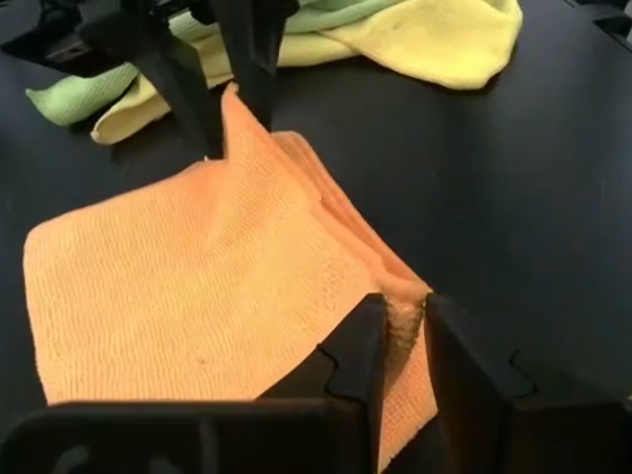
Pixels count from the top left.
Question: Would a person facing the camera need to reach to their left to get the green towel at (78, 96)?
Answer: no

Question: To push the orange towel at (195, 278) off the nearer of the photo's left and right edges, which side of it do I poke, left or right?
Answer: right

